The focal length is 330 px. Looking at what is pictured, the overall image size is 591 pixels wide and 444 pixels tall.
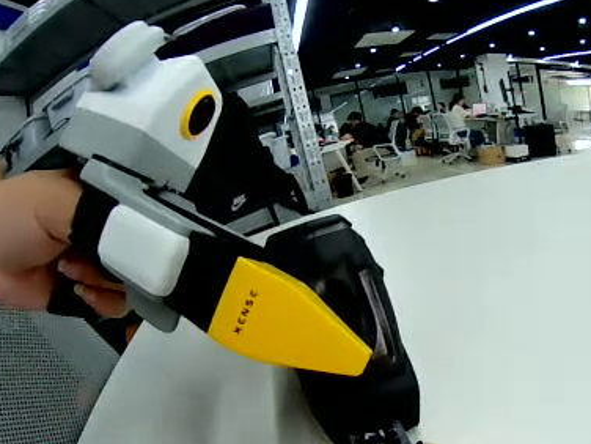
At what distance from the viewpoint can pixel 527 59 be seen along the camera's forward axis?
177.94 inches

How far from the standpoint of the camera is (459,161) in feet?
14.195

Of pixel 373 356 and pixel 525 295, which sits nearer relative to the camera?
pixel 373 356

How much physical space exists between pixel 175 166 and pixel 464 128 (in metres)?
5.002

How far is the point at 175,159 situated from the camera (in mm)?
164

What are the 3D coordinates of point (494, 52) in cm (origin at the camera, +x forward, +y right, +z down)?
(485.1, 334.2, -337.9)

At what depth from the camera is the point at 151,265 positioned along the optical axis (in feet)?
0.311

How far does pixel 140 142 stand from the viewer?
5.29 inches

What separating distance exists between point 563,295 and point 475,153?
467.6 centimetres

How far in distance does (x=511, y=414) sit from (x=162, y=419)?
19.9 cm

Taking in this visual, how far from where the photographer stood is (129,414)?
0.190 m

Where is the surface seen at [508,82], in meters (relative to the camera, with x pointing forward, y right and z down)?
(4.525, 3.367, -2.600)

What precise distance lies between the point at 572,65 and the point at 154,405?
22.986 ft

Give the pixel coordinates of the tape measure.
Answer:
[351,315]

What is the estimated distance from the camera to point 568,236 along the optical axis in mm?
222

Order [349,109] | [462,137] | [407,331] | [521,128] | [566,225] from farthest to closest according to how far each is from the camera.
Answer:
[349,109] → [462,137] → [521,128] → [566,225] → [407,331]

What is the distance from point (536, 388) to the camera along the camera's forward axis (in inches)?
4.13

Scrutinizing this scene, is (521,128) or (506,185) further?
(521,128)
